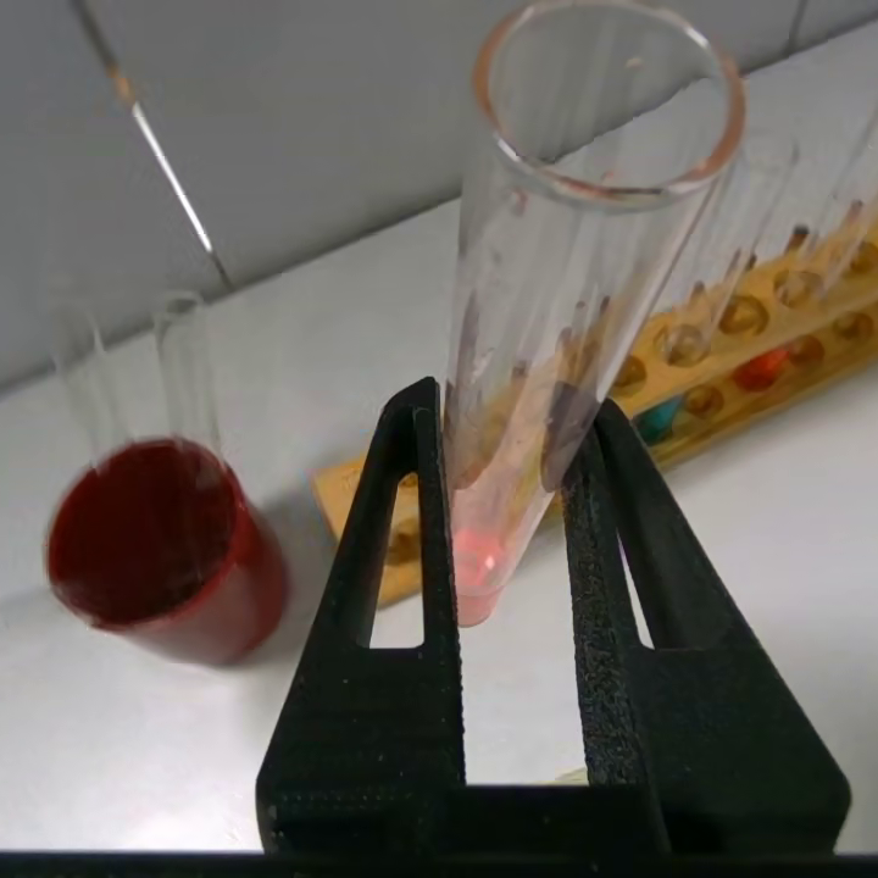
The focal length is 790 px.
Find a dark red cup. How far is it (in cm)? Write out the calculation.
Position in the image: (164, 550)
Edges: (62, 501), (285, 593)
Span in pixels = √((285 - 62)² + (593 - 501)²) = 241 px
Physical span ≈ 10.4 cm
Depth = focal length × physical span / span in pixels = 790 × 10.4 / 241 = 34.1 cm
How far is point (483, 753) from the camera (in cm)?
34.4
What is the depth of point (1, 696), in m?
0.382
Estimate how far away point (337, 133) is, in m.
0.427
